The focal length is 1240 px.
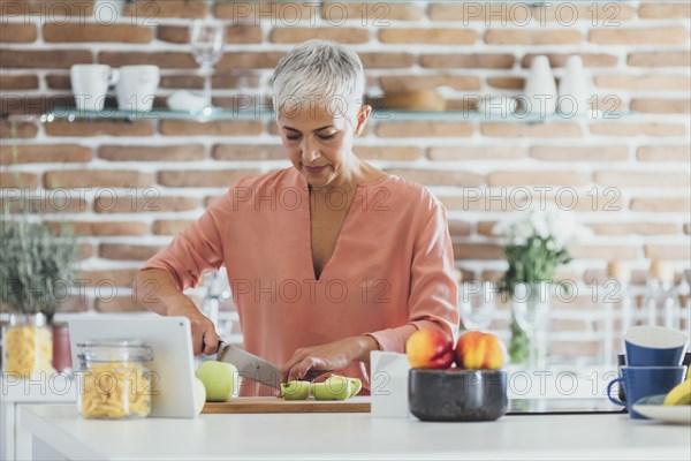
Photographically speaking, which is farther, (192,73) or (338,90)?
(192,73)

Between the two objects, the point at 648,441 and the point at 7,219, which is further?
the point at 7,219

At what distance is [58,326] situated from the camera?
3861mm

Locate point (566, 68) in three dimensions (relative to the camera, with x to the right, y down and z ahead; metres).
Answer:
(0.76, -0.56, 4.30)

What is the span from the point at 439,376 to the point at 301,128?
76 centimetres

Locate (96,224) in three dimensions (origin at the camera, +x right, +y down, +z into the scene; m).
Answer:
(-0.83, -0.02, 4.15)

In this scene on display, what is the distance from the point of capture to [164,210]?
4.19m

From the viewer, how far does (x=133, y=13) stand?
4180 millimetres

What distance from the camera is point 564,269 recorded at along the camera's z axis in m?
4.36

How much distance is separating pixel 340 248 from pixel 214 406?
574 millimetres

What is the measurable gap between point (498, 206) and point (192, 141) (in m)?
1.08

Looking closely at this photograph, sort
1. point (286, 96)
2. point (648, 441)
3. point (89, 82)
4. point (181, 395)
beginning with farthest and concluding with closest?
point (89, 82) > point (286, 96) > point (181, 395) > point (648, 441)

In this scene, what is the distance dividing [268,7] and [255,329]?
1.79 metres

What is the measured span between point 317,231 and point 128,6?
177 cm

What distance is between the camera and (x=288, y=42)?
4.24 meters

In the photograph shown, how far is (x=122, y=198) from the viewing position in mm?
4164

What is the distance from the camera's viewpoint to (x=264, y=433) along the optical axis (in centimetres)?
175

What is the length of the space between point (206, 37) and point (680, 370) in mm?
2447

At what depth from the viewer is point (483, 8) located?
4324 mm

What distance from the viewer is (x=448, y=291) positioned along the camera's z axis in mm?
2553

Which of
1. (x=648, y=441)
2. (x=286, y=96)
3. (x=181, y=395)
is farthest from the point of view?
(x=286, y=96)

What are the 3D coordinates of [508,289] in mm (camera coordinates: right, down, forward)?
(551, 200, 4203)

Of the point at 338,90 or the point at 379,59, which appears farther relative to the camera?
the point at 379,59
